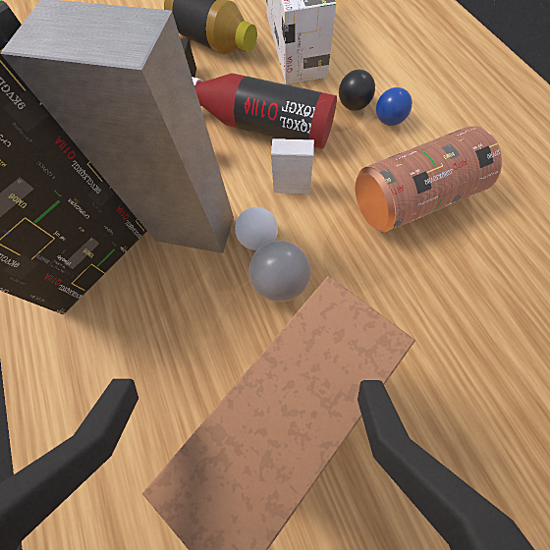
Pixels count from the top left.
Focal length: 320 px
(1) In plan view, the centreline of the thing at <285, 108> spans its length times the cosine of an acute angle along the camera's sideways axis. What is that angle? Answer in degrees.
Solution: 20
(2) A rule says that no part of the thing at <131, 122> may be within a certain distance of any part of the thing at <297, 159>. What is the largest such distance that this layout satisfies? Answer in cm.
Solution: 5.3
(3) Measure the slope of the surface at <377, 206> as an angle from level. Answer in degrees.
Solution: 90
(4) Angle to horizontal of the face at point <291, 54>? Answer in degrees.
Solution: 90
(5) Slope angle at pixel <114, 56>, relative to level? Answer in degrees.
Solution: 0
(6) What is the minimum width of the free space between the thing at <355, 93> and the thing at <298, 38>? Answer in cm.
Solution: 3.8
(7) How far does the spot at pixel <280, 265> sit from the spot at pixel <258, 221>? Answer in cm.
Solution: 5.7
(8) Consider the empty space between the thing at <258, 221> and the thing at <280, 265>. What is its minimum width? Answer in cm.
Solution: 0.5
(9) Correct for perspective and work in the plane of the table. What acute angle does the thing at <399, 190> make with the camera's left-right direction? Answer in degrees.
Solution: 24
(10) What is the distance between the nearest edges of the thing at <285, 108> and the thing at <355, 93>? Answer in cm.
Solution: 2.0
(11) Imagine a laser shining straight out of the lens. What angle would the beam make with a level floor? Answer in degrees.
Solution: 68
